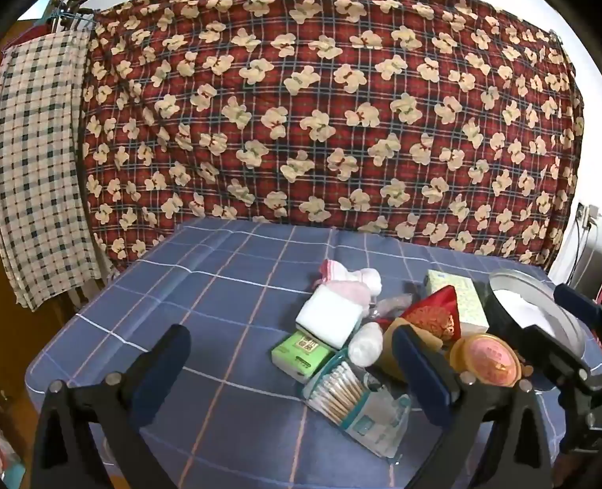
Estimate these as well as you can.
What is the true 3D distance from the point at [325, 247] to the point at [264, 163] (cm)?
24.0 cm
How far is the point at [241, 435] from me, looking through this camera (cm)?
16.4 cm
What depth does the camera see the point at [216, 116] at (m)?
0.494 m
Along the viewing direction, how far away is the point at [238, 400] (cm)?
19.8 cm
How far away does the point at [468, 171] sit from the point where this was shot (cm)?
48.8 cm
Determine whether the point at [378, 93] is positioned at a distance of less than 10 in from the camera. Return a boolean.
false
